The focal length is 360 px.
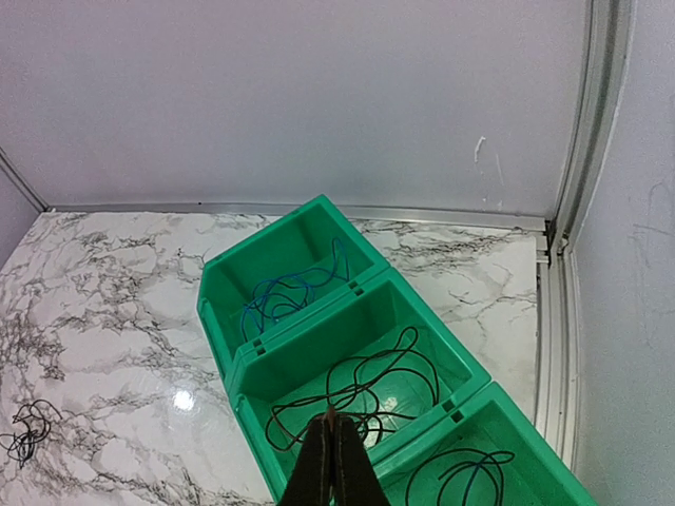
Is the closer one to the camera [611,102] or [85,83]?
[611,102]

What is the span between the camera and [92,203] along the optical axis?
0.704 m

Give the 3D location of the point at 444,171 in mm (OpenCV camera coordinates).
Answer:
(131, -89, 390)

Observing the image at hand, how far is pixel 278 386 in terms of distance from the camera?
0.995ft

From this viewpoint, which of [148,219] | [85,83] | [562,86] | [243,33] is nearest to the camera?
[562,86]

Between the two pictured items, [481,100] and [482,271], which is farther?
[482,271]

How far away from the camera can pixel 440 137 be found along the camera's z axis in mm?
358

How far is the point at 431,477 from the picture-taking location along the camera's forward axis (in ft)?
0.795

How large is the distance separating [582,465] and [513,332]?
0.478 feet

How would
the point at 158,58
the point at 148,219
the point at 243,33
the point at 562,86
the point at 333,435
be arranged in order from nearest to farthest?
the point at 333,435 → the point at 562,86 → the point at 243,33 → the point at 158,58 → the point at 148,219

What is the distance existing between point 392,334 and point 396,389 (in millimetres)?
54

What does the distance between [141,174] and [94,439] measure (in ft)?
1.397

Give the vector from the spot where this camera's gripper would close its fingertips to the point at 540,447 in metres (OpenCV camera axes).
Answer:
(0.128, 0.068, 0.080)

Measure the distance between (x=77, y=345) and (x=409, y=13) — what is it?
0.582 meters

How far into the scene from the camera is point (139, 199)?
0.625 meters

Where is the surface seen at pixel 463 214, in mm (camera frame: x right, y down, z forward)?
(159, -43, 409)

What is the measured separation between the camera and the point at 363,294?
27.8cm

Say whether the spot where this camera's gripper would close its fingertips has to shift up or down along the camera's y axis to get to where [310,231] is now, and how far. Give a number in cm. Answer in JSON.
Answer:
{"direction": "up", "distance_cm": 7.2}

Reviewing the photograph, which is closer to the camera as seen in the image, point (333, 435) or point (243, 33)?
point (333, 435)

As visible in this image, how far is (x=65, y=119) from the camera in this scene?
0.499 meters

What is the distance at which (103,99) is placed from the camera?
43.9cm

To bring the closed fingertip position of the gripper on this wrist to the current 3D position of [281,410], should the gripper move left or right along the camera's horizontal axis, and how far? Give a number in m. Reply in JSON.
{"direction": "left", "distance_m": 0.045}

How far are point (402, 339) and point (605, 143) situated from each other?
0.884ft

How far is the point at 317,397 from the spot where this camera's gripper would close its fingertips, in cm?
23.2

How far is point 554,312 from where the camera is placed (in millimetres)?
334

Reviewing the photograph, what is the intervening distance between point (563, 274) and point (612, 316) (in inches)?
5.60

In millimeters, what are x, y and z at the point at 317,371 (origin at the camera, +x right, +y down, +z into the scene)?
(-10, 109, 316)
